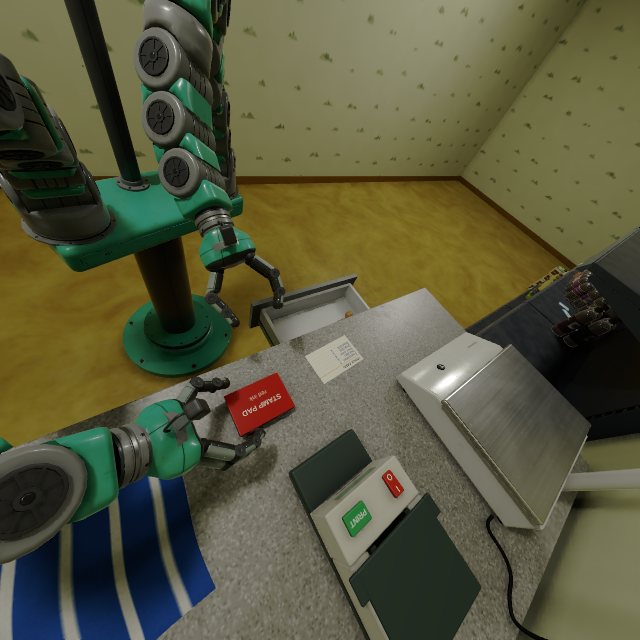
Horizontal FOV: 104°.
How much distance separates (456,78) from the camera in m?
2.88

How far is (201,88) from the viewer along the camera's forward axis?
1.322 ft

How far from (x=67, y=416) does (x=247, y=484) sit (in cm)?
121.9

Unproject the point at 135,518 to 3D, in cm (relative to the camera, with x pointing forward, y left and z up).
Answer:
(34.6, 25.6, -27.5)

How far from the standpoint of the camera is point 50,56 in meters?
1.37

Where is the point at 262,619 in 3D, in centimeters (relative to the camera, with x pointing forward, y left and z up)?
(32.9, 7.6, -39.4)

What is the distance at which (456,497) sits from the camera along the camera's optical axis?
19.27 inches

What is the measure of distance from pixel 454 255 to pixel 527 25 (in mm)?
2672

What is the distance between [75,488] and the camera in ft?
0.65

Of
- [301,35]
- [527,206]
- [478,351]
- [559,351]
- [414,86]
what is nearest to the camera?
[478,351]

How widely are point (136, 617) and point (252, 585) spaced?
135mm

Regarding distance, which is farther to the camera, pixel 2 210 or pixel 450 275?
pixel 450 275

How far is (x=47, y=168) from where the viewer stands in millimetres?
449

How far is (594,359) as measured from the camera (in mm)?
1109

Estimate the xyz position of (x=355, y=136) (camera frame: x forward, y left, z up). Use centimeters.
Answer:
(277.5, -39.4, 203.9)

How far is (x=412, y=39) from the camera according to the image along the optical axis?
90.20 inches

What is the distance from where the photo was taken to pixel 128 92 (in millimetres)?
1627

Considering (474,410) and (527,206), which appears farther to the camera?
(527,206)

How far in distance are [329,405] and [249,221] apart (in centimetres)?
209.7

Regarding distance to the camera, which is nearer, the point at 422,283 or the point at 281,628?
the point at 281,628

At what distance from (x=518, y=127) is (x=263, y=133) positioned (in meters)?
4.03

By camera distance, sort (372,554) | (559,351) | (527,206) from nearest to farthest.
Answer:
(372,554)
(559,351)
(527,206)

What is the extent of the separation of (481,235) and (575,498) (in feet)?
12.29
